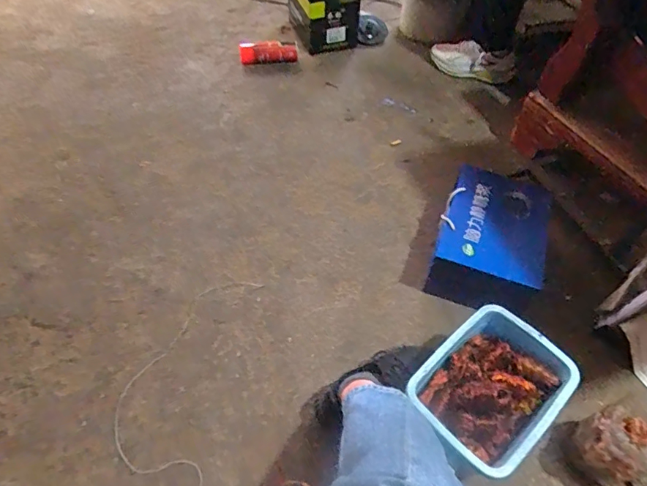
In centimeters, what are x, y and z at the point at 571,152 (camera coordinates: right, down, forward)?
(66.4, -24.2, 120.1)

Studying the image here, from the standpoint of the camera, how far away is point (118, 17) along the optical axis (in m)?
1.760

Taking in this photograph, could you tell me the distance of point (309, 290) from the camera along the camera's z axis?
1.055m

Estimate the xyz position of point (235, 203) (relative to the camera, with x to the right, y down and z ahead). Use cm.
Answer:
(-23.5, -10.6, 119.4)

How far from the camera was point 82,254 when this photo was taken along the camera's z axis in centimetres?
107.0

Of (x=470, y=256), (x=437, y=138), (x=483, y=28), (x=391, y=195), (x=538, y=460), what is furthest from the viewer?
(x=483, y=28)

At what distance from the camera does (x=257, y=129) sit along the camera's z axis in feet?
4.600

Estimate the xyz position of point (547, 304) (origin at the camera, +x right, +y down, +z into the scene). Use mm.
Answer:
(559, 152, 1117)

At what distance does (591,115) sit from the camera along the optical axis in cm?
114.9

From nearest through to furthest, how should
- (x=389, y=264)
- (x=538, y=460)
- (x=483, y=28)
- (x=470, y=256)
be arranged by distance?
(x=538, y=460)
(x=470, y=256)
(x=389, y=264)
(x=483, y=28)

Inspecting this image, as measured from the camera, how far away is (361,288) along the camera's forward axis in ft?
3.512

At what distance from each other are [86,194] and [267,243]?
51.0 centimetres

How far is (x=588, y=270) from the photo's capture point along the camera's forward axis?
1.083m

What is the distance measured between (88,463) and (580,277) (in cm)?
112.9

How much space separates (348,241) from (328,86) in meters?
0.666

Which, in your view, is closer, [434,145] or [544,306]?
[544,306]

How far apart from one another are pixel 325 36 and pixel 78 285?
120.4 cm

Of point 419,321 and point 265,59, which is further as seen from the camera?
point 265,59

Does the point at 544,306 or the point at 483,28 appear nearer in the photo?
the point at 544,306

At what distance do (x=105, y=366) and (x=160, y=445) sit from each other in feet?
0.658

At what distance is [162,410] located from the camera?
867 millimetres

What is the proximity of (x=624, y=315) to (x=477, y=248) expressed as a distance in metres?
0.333

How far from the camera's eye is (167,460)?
2.702 ft
